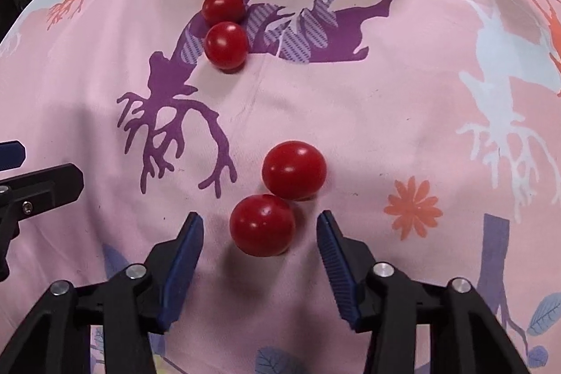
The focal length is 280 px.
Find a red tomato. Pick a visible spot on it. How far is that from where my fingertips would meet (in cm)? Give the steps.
Where the fingertips would meet: at (263, 224), depth ~ 12.9 cm
Red tomato: at (263, 220), depth ~ 11.2 cm
Forward = object depth - fingertip depth = 11.2 - 12.9 = -1.7 cm
Right of the fingertips ~ 0.0 cm
Down from the fingertips ~ -0.7 cm
Total distance = sqrt(forward**2 + right**2 + down**2) = sqrt((-1.7)**2 + 0.0**2 + (-0.7)**2) = 1.8 cm
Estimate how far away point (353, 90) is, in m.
0.158
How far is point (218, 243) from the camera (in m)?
0.136
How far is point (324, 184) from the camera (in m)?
0.140
